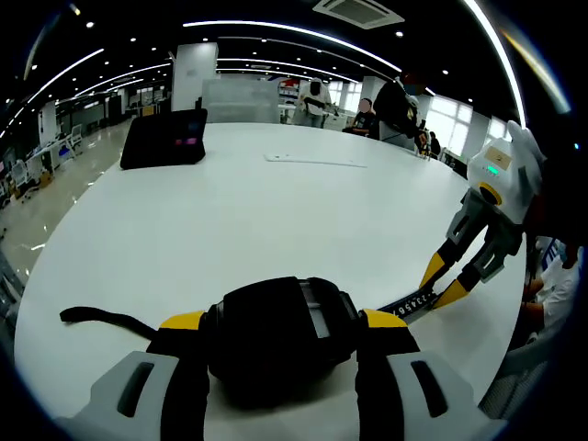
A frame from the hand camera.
How far does the point at (x=427, y=169) lie from the point of view of this shot?
[A] 83.6 centimetres [B] 130.3 centimetres [C] 202.9 centimetres
[A] 83.6 centimetres

What is the depth value of the point at (x=386, y=126)?
[A] 72.5 centimetres [B] 118.6 centimetres
[B] 118.6 centimetres

Between the point at (x=376, y=180) and the point at (x=427, y=169), how far is it?
[A] 44.2 centimetres [B] 65.6 centimetres
[B] 65.6 centimetres

Find the depth of the point at (x=376, y=180).
[A] 47.6 centimetres [B] 87.2 centimetres [C] 26.0 centimetres
[A] 47.6 centimetres

Of the two, the point at (x=184, y=243) and the point at (x=393, y=319), which one is farther back?
[A] the point at (x=184, y=243) [B] the point at (x=393, y=319)
[A] the point at (x=184, y=243)

What is the direct line distance between the point at (x=387, y=256) and the point at (x=386, y=126)?
[A] 74.8 centimetres [B] 135.4 centimetres
[B] 135.4 centimetres

